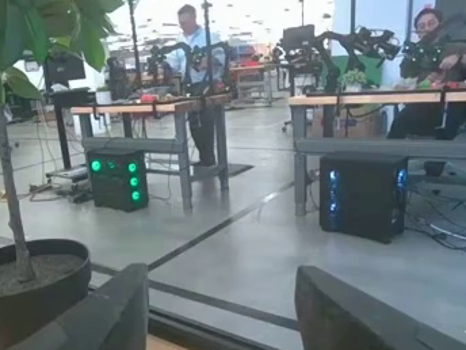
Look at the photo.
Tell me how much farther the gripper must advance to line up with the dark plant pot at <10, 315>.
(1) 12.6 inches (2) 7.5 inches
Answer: 2
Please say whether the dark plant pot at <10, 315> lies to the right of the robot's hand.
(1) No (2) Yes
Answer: 1
